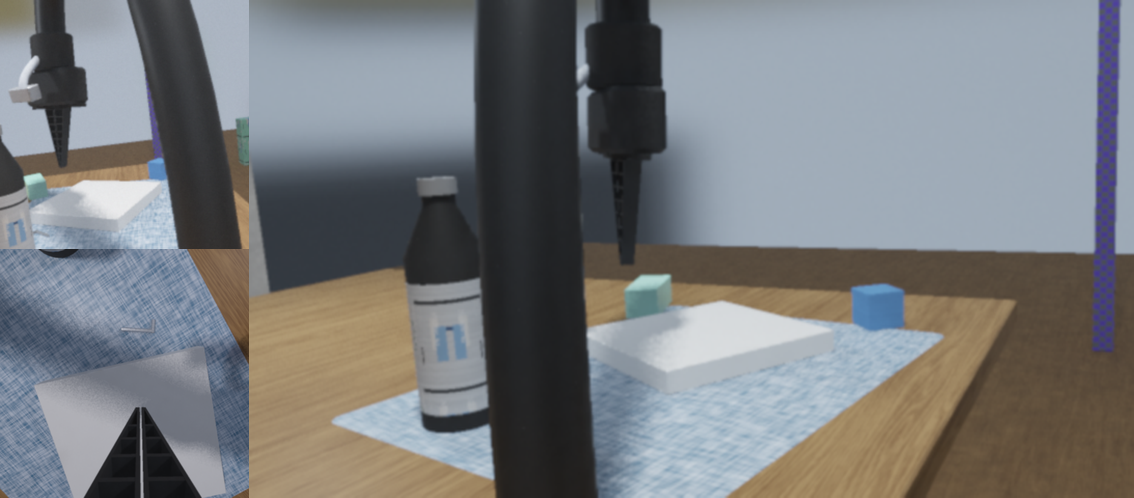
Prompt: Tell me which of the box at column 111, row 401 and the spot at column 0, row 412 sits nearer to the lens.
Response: the box at column 111, row 401

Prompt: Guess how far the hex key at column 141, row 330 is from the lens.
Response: about 21 centimeters

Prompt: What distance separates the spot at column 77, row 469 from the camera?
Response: about 23 centimeters

